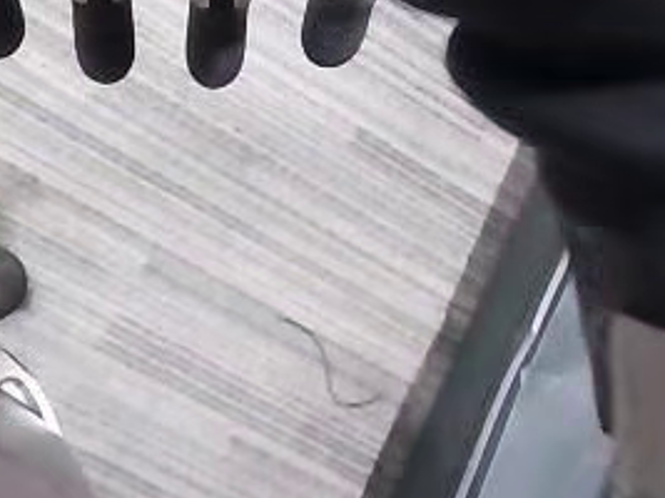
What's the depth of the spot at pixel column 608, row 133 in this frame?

6.8 cm.

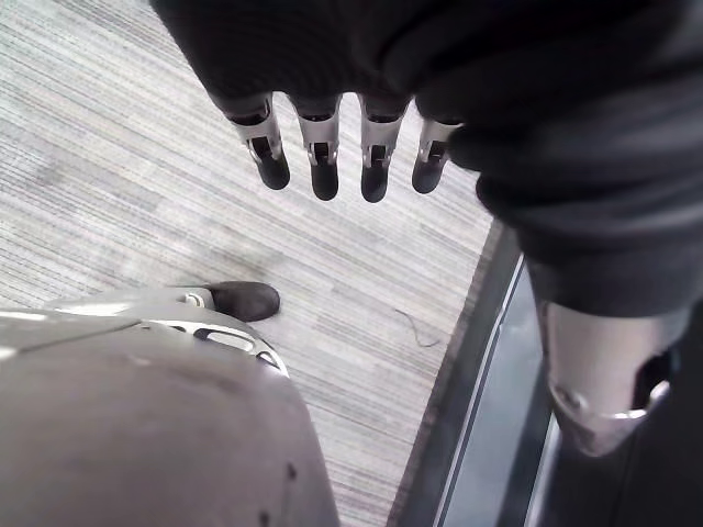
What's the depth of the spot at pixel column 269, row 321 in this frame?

55.6 cm.

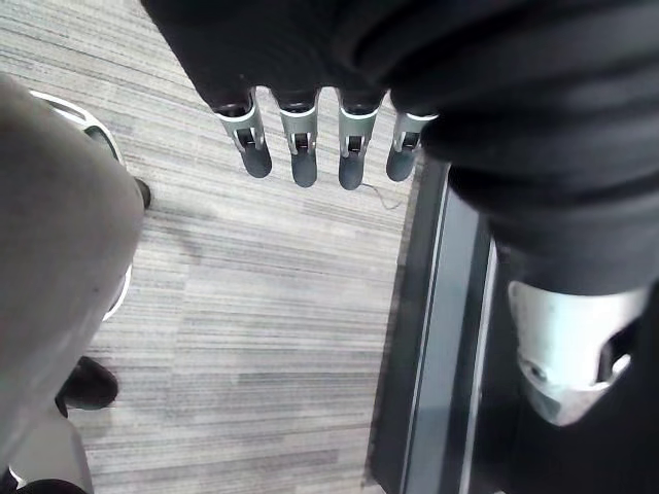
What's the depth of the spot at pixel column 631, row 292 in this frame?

7.1 cm.

